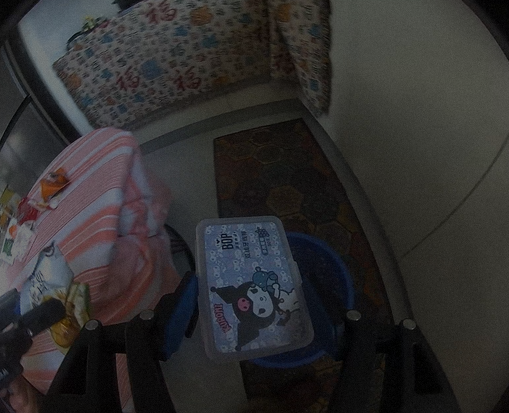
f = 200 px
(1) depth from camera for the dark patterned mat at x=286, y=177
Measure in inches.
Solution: approx. 30.0 inches
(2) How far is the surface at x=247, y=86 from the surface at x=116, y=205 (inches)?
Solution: approx. 31.9 inches
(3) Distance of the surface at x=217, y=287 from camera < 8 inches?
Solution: yep
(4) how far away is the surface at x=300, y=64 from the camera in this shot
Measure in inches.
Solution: approx. 22.1 inches
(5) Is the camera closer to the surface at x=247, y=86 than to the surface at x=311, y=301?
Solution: nope
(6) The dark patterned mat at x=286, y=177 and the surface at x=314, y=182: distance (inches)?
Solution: approx. 4.2 inches
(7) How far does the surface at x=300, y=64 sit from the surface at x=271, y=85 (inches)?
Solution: approx. 11.0 inches
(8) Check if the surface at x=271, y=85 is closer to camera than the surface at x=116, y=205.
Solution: nope
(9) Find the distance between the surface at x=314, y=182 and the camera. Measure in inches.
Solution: approx. 28.7 inches
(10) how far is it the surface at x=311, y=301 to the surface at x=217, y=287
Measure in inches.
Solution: approx. 2.0 inches
